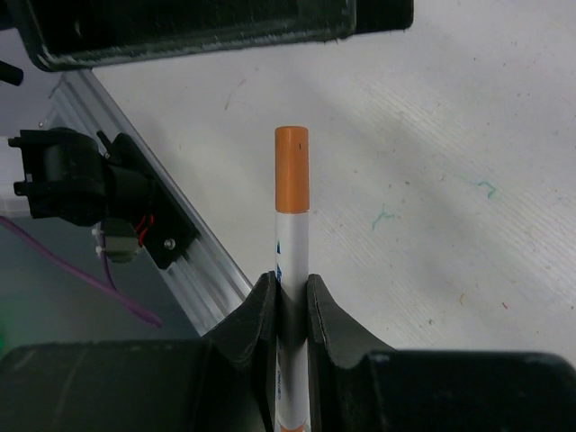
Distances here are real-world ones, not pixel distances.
The distance of point (460,201) from point (562,19) is about 0.160 m.
The additional distance from the camera to point (51,282), beyond point (562,272), is 0.286 m.
Point (266,236) has a depth from the camera of 0.384 m.
The real-world distance between point (266,236) and point (331,59) is approximately 0.196 m.
